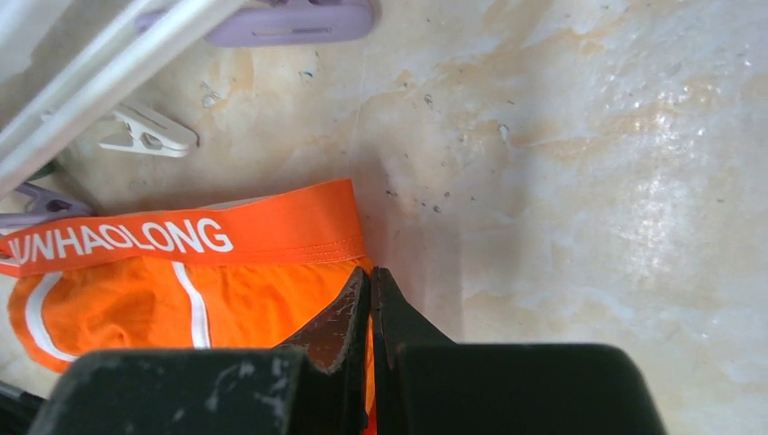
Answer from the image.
### If the image gets a direction arrow showing which way the white clothespin must move to reach the gripper, does it point right or left?
right

### To push the white clothespin off the nearer of the photo's left and right edges, which side of it do I poke, left or right?
right

